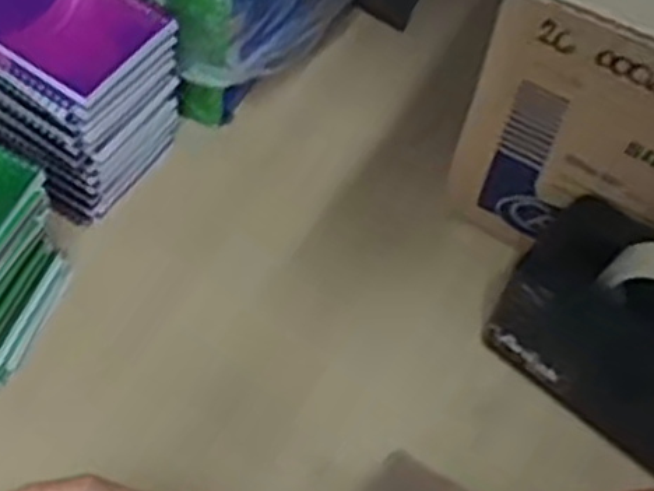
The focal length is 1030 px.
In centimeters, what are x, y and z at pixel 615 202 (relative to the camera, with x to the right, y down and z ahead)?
(16.9, -2.6, 62.1)

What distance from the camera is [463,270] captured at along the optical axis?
0.714m

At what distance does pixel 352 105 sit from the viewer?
73.1 centimetres

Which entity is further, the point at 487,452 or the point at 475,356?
the point at 475,356

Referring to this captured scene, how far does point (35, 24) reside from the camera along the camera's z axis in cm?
59.6

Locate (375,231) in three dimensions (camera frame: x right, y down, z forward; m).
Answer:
(0.032, -0.010, 0.704)

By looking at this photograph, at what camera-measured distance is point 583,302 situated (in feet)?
1.914

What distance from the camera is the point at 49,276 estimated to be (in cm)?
62.8

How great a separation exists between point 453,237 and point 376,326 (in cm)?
8.0

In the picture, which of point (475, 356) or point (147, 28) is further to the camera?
point (475, 356)

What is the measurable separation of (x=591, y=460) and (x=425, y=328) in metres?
0.144

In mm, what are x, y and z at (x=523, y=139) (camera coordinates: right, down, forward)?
(117, -64, 625)

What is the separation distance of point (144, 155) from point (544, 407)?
30.8 cm

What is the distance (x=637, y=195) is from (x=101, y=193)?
328 millimetres

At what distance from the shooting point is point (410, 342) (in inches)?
28.01

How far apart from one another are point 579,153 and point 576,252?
6.1cm

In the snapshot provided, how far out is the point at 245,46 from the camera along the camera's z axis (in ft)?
2.227

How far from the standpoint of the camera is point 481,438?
2.104 feet

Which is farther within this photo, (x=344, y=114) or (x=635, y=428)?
(x=344, y=114)

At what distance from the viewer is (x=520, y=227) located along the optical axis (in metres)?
0.687

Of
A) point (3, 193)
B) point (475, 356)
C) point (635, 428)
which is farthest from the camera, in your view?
point (475, 356)

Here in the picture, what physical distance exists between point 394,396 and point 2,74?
330 millimetres

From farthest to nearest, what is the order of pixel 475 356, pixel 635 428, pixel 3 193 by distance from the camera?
pixel 475 356
pixel 635 428
pixel 3 193
